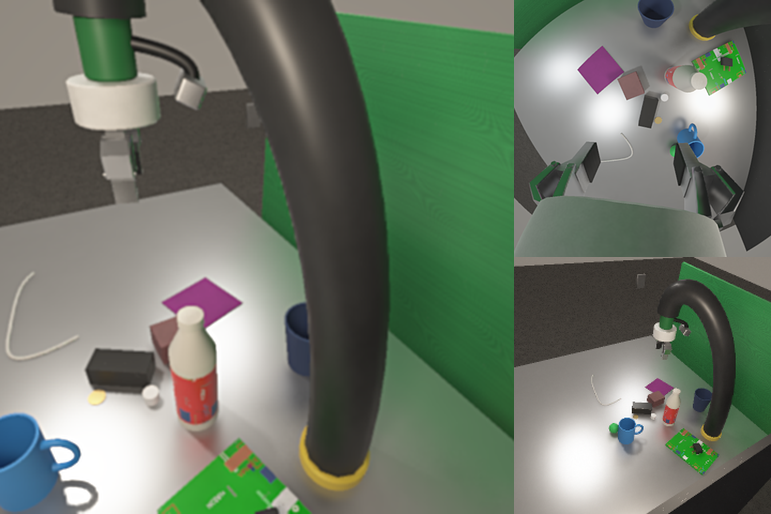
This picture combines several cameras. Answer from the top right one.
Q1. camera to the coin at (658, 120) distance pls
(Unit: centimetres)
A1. It's about 42.6 centimetres away.

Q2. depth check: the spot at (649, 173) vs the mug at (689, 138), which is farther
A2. It would be the spot at (649, 173).

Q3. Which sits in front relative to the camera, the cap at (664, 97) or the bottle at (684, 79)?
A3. I'd say the bottle.

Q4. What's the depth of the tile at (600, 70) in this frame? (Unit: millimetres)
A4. 357 millimetres, roughly.

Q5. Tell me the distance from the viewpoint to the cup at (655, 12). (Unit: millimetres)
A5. Approximately 279 millimetres.

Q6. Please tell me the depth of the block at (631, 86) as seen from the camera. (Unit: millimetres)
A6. 343 millimetres, roughly.

